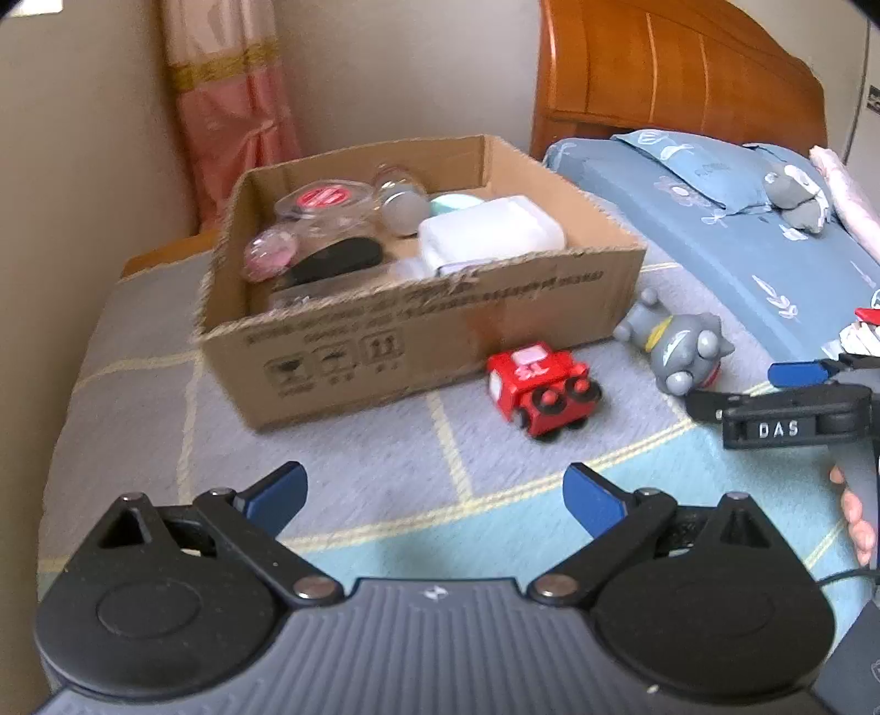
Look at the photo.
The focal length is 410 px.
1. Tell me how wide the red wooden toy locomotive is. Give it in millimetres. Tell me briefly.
Roughly 53 mm.
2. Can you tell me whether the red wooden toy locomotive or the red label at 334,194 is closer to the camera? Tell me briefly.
It looks like the red wooden toy locomotive is nearer.
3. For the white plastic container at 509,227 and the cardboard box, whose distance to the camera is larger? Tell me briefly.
The white plastic container, by depth.
